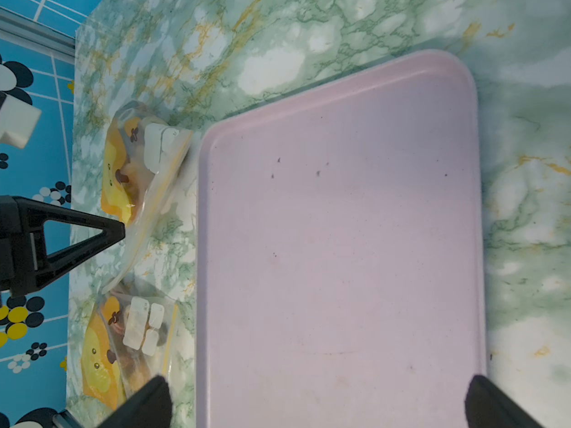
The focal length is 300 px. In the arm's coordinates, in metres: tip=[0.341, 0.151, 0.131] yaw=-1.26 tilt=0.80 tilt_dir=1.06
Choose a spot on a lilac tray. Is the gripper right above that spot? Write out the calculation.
Lilac tray: pixel (339, 338)
Going straight down, the gripper lands at: (419, 321)
Gap right in the picture ≈ -0.059 m
Gap up in the picture ≈ -0.019 m
Picture right, in the arm's axes = (cos(yaw), sin(yaw)) = (cos(-1.26), sin(-1.26)) = (0.306, -0.952)
Picture up, in the arm's axes = (-sin(yaw), cos(yaw)) = (0.952, 0.306)
Move = gap right × picture right + gap up × picture up = -0.059 × (0.306, -0.952) + (-0.019) × (0.952, 0.306) = (-0.036, 0.050) m
Goal = tip + move = (0.341, 0.151) + (-0.036, 0.050) = (0.305, 0.201) m
Distance to move = √((-0.036)² + 0.050²) = 0.062 m
Lined up (within 0.02 m)? 0.062 ≥ 0.02, so no
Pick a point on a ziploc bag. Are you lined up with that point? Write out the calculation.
Ziploc bag: pixel (145, 146)
Going straight down, the gripper lands at: (419, 321)
Gap right in the picture ≈ -0.303 m
Gap up in the picture ≈ 0.151 m
Picture right, in the arm's axes = (cos(yaw), sin(yaw)) = (cos(-1.26), sin(-1.26)) = (0.306, -0.952)
Picture up, in the arm's axes = (-sin(yaw), cos(yaw)) = (0.952, 0.306)
Move = gap right × picture right + gap up × picture up = -0.303 × (0.306, -0.952) + 0.151 × (0.952, 0.306) = (0.051, 0.335) m
Goal = tip + move = (0.341, 0.151) + (0.051, 0.335) = (0.392, 0.486) m
Distance to move = √(0.051² + 0.335²) = 0.339 m
Lined up (within 0.02 m)? 0.339 ≥ 0.02, so no
